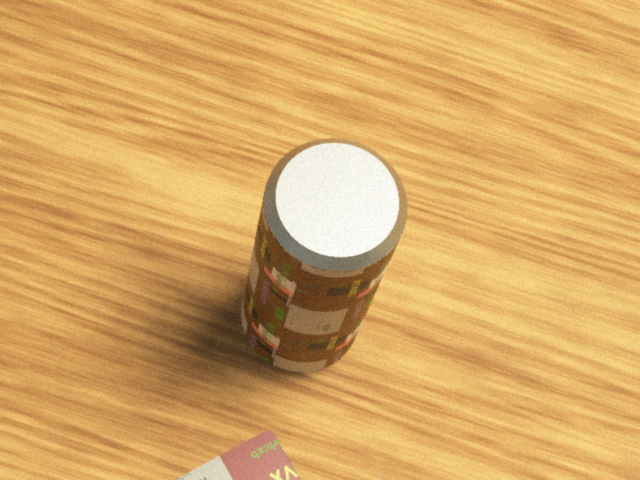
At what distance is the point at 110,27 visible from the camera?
0.68 meters

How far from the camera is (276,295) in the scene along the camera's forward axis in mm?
548

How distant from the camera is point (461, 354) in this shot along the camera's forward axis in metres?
0.64

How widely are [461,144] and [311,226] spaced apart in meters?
0.19

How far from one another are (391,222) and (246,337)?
137 millimetres

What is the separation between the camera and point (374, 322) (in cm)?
63.8

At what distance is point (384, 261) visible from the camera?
0.52m

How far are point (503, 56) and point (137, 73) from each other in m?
0.18

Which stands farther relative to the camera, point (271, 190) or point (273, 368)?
point (273, 368)

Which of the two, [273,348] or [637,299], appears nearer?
[273,348]

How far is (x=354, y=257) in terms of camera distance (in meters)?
0.50

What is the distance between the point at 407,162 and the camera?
2.199ft

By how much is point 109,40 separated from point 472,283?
208 millimetres

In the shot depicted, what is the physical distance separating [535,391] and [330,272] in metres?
0.17

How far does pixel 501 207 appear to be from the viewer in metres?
0.67

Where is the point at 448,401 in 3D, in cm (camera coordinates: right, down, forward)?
(5.7, 7.2, 62.8)

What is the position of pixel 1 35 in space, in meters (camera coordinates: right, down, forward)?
(-0.151, -0.097, 0.670)

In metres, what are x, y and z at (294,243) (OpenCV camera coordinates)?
(-0.009, 0.001, 0.504)

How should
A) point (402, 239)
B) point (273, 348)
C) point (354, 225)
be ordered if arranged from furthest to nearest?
point (402, 239), point (273, 348), point (354, 225)

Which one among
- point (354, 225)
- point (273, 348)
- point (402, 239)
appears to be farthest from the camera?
point (402, 239)

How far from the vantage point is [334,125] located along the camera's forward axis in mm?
673
